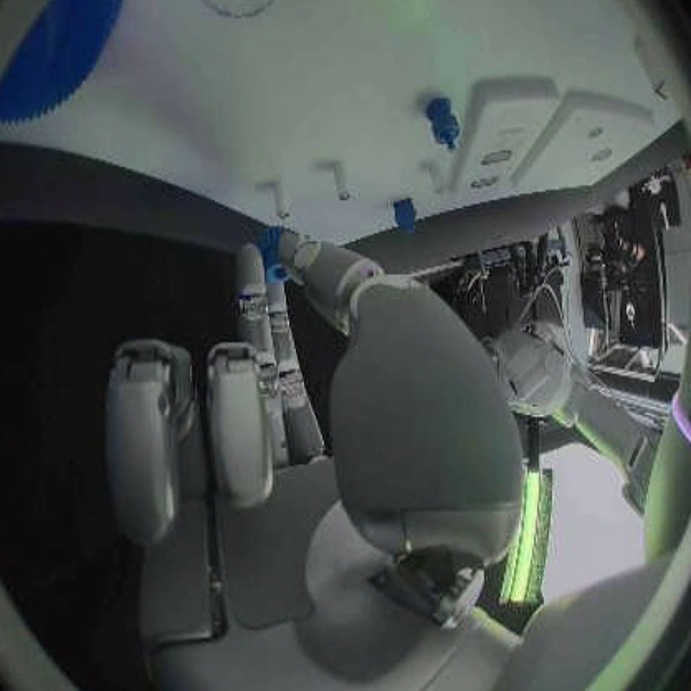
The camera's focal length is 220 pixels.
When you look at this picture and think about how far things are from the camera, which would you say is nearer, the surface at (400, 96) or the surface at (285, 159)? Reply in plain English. Between the surface at (400, 96) and the surface at (285, 159), the one that comes first in depth is the surface at (400, 96).
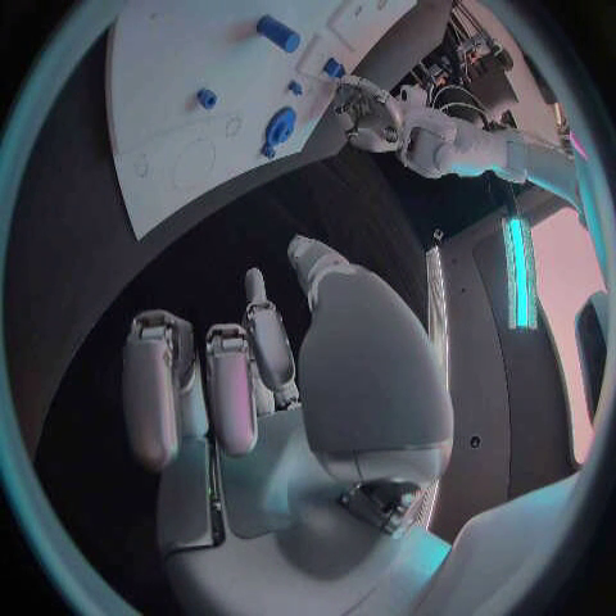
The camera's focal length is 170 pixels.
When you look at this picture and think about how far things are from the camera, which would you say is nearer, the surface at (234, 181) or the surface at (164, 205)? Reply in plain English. Between the surface at (234, 181) and the surface at (164, 205), the one that comes first in depth is the surface at (164, 205).
